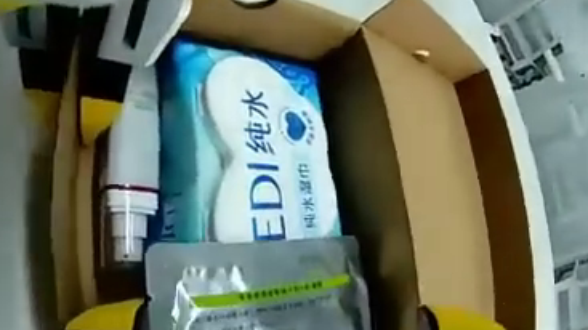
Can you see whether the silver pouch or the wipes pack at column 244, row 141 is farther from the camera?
the wipes pack
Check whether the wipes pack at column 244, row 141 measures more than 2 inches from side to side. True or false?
true
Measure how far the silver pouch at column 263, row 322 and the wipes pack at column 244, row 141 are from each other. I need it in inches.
approx. 3.2 inches
